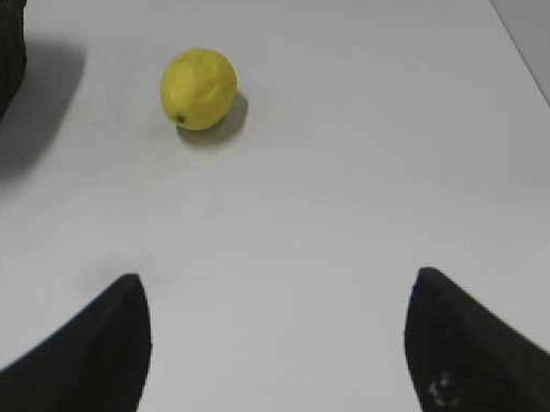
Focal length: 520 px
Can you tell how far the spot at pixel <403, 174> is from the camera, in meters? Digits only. 0.411
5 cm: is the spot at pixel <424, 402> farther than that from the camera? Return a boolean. true
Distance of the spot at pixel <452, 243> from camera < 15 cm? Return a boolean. false
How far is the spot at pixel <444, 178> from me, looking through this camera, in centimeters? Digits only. 40.7
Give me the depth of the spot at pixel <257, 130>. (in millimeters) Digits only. 449
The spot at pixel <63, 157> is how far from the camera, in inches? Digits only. 17.4
